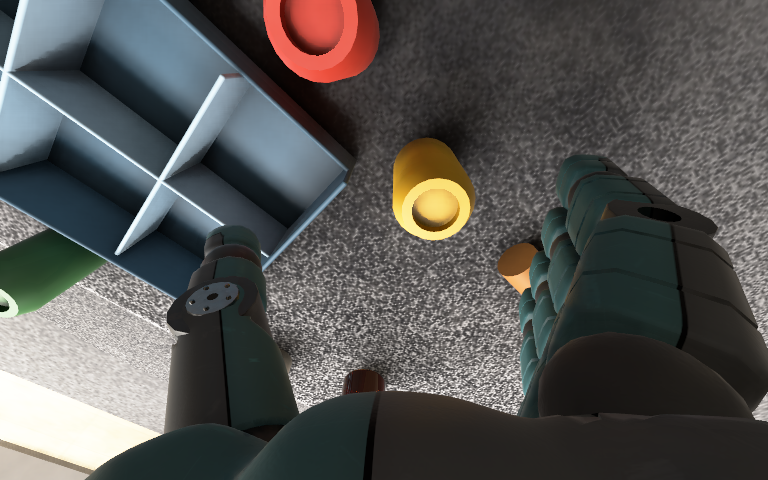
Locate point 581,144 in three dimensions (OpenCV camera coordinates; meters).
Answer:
(0.165, -0.080, 0.245)

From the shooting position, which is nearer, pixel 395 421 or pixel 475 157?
pixel 395 421

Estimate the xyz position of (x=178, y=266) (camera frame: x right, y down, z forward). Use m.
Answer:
(-0.203, 0.026, 0.290)

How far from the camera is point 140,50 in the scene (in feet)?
0.709

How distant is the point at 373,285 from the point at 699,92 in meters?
0.319

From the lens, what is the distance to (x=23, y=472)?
2.223 metres

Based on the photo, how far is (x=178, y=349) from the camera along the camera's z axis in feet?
0.316

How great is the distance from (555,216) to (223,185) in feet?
0.851

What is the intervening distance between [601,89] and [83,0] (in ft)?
1.198

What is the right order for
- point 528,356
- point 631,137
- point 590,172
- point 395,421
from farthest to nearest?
point 631,137
point 528,356
point 590,172
point 395,421

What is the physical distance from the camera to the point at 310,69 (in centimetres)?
15.0

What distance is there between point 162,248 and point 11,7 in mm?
196

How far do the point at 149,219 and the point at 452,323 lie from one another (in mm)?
328

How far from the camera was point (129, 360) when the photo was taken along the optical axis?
164.2 centimetres

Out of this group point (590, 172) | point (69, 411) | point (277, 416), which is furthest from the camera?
point (69, 411)

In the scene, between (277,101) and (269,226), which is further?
(269,226)

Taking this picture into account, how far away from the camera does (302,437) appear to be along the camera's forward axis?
1.19 inches

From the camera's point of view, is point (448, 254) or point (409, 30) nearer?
point (409, 30)

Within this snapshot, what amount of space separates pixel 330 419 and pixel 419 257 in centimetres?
28.0

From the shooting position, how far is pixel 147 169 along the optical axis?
0.214m

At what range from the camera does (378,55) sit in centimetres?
21.8

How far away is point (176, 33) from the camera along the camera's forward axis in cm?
21.0

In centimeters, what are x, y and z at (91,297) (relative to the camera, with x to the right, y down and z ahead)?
(-140.0, 27.5, 140.0)
